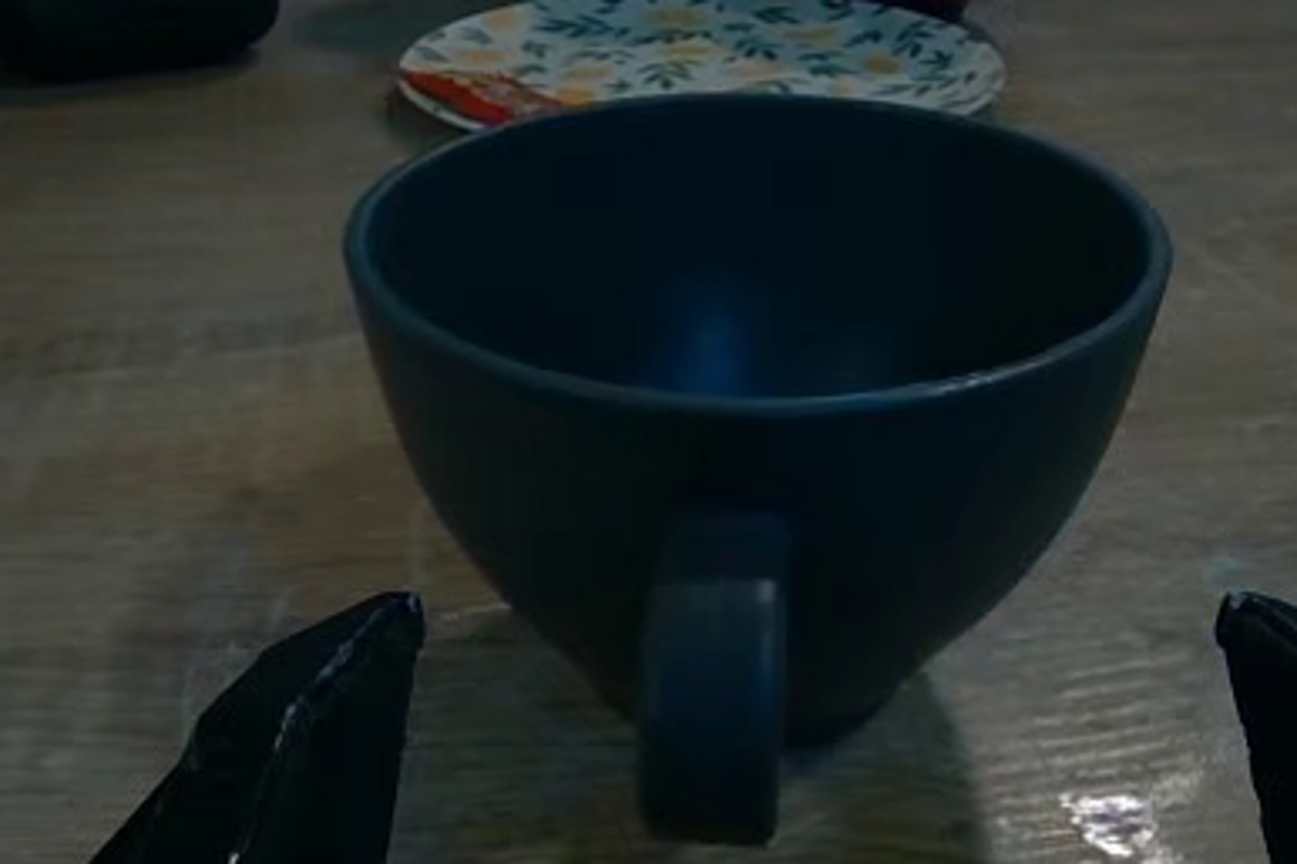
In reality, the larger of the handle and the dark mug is the dark mug.
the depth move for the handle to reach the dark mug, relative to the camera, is farther
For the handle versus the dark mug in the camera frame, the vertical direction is down.
